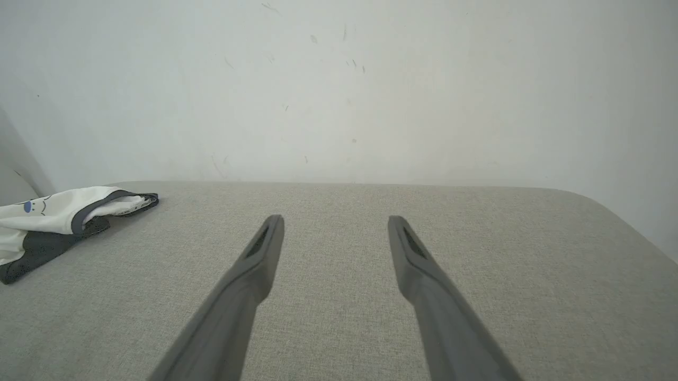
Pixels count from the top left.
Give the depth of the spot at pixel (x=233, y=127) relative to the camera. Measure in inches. It's 25.7 in away.
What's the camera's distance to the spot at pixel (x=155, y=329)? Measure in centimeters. 25.0 cm or so.
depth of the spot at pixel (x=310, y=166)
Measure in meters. Roughly 0.666 m from the viewpoint.
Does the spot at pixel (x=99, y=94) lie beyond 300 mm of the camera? yep
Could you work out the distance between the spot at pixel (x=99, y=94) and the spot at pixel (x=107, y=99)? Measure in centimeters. Close to 2.2 cm.
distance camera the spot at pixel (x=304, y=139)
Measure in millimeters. Depth: 632 mm.
